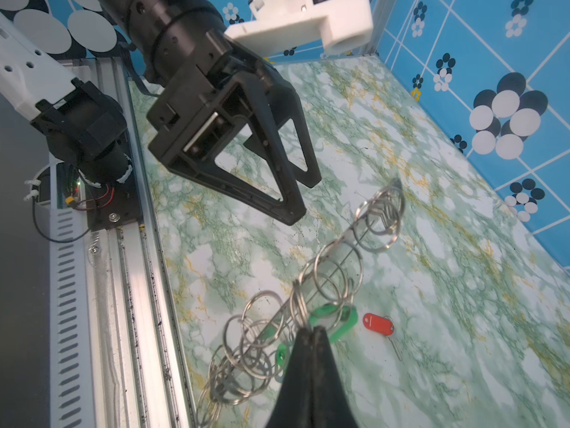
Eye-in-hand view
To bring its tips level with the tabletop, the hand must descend 12 inches.
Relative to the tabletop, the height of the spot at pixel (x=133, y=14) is 12 inches.
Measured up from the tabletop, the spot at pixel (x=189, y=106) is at 12 inches.
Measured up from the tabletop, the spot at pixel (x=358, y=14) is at 13 inches.
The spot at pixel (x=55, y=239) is 0 inches above the tabletop.
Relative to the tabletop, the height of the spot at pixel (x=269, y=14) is 13 inches.
